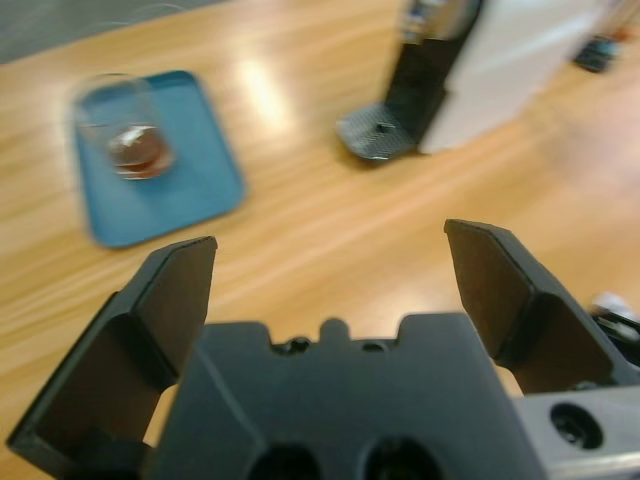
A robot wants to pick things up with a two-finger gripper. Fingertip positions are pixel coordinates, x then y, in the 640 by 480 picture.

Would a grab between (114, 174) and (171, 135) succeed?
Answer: Yes

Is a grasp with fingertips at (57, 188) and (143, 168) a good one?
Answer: No

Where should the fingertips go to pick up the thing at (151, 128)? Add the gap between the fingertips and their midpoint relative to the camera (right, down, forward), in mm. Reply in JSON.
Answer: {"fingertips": [[97, 160], [179, 143]], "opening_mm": 88, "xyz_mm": [-212, -122, 335]}

